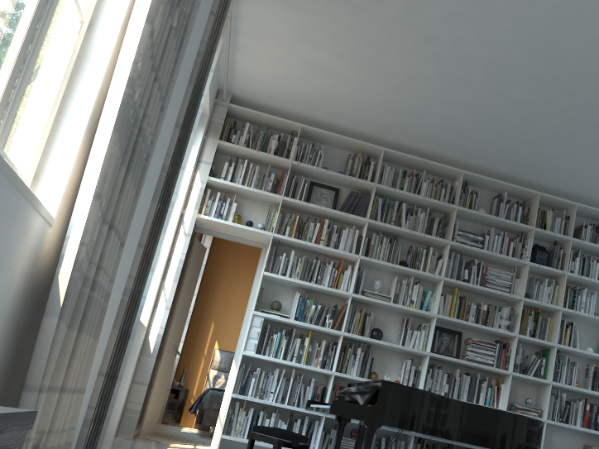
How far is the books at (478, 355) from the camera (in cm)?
719.2
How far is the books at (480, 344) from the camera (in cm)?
721.5
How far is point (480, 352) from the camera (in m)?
7.187
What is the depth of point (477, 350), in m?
7.200
